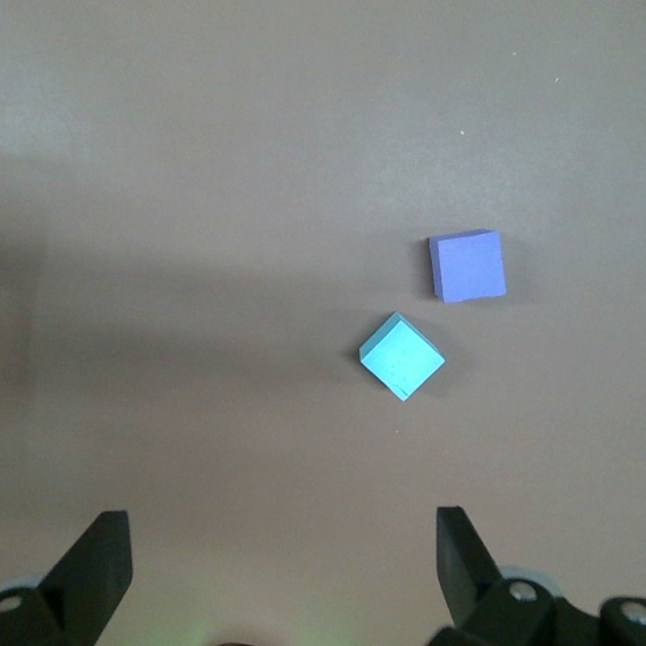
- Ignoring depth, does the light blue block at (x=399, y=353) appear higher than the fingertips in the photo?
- Yes.
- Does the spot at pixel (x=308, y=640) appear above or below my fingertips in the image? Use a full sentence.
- The spot at pixel (x=308, y=640) appears below the fingertips in the image.
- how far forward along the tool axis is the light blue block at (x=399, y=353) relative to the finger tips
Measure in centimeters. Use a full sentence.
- The forward distance from the fingertips along the gripper's pointing direction to the light blue block at (x=399, y=353) is 35.3 centimeters.
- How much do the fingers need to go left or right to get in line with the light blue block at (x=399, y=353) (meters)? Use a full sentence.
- Laterally, the light blue block at (x=399, y=353) lies away from the gripper tips by 0.093 meters right.
